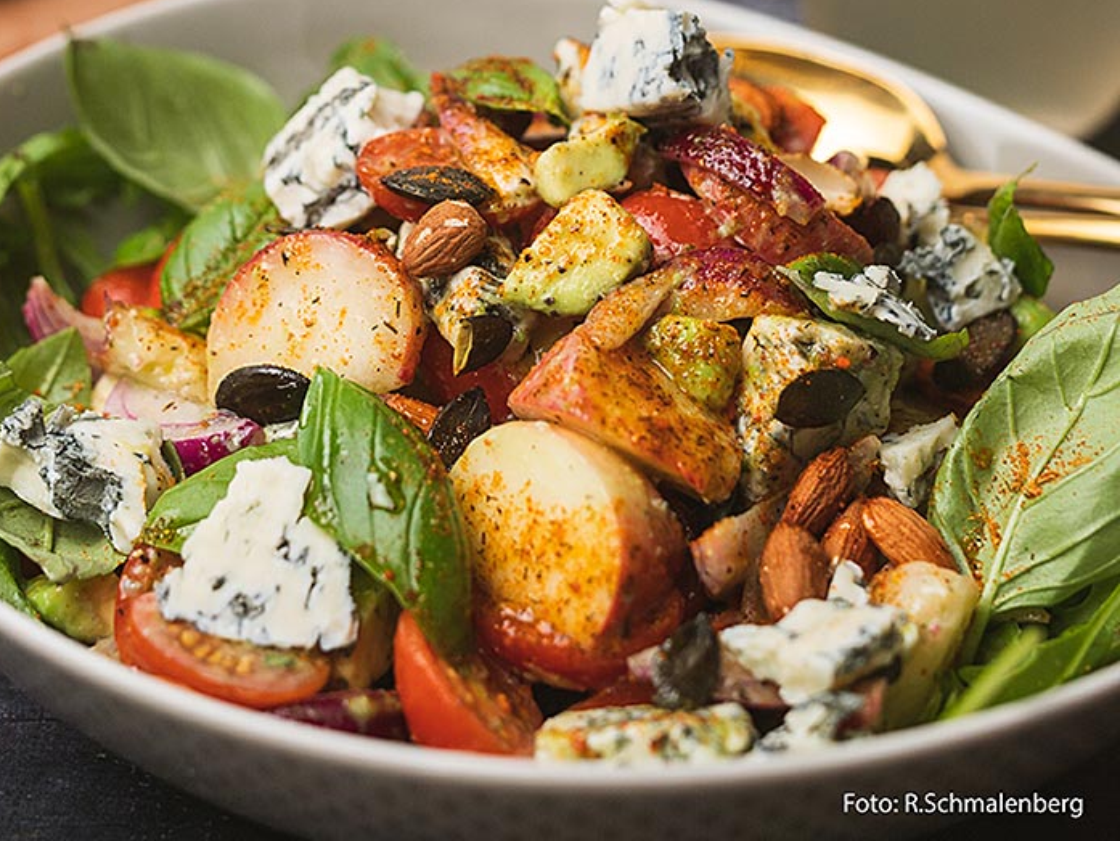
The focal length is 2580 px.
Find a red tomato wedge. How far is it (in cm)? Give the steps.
Pixel: (201, 648)
Opposite edges: (116, 600), (310, 697)
Size in the image = sqrt((310 - 116)**2 + (697 - 600)**2) = 217 px
Actual size ~ 3.5 cm
Depth = focal length * actual size / size in the image = 2580 * 3.5 / 217 = 41.6 cm
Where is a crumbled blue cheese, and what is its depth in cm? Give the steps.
Pixel: (646, 735)
Opposite edges: (535, 738), (756, 734)
Size in the image = sqrt((756 - 535)**2 + (738 - 734)**2) = 221 px
Actual size ~ 3.4 cm
Depth = focal length * actual size / size in the image = 2580 * 3.4 / 221 = 39.7 cm
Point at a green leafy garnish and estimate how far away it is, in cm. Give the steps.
Pixel: (388, 504)
Opposite edges: (314, 375), (468, 645)
Size in the image = sqrt((468 - 314)**2 + (645 - 375)**2) = 311 px
Actual size ~ 5.1 cm
Depth = focal length * actual size / size in the image = 2580 * 5.1 / 311 = 42.3 cm
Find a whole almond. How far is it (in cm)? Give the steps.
Pixel: (903, 534)
Opposite edges: (865, 507), (956, 570)
Size in the image = sqrt((956 - 865)**2 + (570 - 507)**2) = 111 px
Actual size ~ 1.9 cm
Depth = focal length * actual size / size in the image = 2580 * 1.9 / 111 = 44.2 cm
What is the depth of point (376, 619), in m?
0.424
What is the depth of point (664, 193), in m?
0.480
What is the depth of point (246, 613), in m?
0.415
